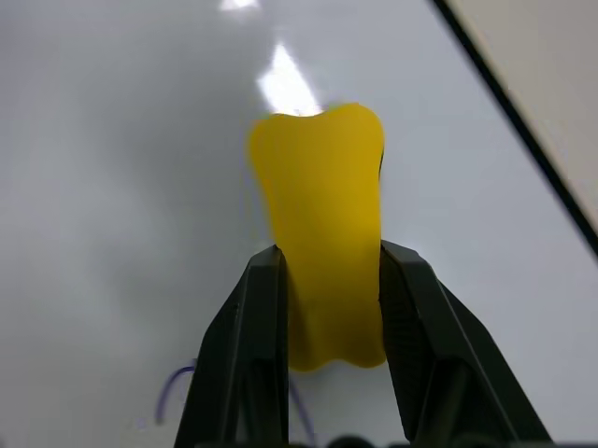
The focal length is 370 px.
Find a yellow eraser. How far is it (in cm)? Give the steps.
Location: (322, 225)
Edge pixels: (315, 116), (328, 361)
Apparent size = sqrt((328 - 315)**2 + (361 - 116)**2) = 245 px
True size ~ 6.1 cm
Depth = focal length * true size / apparent size = 370 * 6.1 / 245 = 9.2 cm
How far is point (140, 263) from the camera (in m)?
0.12
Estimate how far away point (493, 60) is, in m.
0.11
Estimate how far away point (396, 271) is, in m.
0.08
